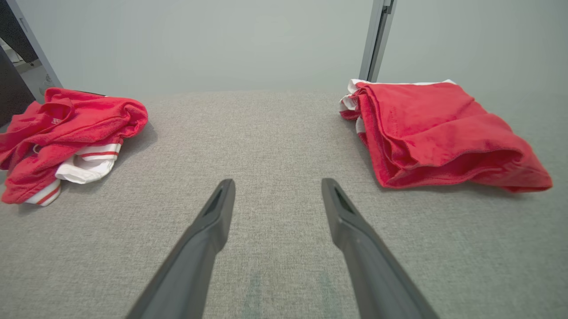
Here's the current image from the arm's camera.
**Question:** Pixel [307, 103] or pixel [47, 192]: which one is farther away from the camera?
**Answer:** pixel [307, 103]

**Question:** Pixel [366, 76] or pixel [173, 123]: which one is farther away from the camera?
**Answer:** pixel [366, 76]

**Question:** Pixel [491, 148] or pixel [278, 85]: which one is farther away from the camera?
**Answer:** pixel [278, 85]

